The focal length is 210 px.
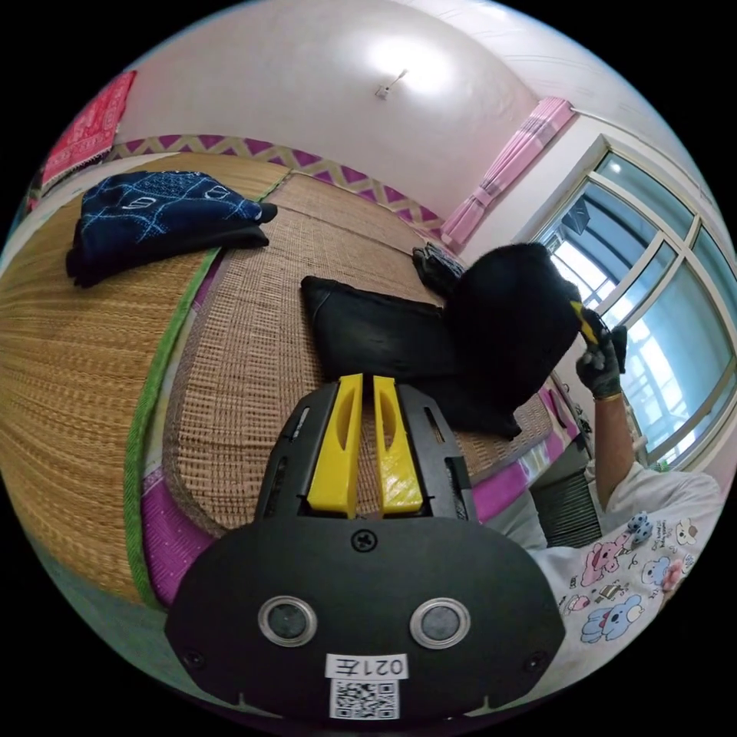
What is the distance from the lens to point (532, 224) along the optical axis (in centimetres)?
122.9

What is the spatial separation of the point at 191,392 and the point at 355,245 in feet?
2.06

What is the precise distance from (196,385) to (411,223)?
91.69 inches

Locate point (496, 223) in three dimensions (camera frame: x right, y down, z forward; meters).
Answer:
(1.099, -1.363, 1.463)

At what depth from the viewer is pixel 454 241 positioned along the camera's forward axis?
179.9 centimetres

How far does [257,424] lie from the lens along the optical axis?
205mm

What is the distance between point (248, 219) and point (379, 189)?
1.83 metres

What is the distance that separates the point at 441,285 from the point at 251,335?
24.44 inches

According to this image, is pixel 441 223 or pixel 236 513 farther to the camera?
pixel 441 223

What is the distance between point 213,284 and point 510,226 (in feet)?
6.95

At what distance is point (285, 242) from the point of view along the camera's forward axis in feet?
1.43

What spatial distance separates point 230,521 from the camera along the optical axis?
13.5 cm

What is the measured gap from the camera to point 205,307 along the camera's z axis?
0.24 meters

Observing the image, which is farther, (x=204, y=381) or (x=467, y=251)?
(x=467, y=251)

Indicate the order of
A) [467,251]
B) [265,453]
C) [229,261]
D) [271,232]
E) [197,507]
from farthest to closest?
[467,251], [271,232], [229,261], [265,453], [197,507]

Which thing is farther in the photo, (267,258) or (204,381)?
(267,258)

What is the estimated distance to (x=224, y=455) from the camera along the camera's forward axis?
0.17m

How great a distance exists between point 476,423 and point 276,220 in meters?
0.71

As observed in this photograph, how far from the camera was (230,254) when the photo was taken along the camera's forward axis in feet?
1.05

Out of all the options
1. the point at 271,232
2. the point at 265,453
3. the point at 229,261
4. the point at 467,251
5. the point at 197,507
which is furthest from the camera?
the point at 467,251

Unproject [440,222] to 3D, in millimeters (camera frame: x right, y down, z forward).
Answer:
(695, -1602, 1858)

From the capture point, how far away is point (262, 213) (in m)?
0.35

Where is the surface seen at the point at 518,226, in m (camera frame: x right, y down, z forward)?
(1.213, -1.249, 1.302)
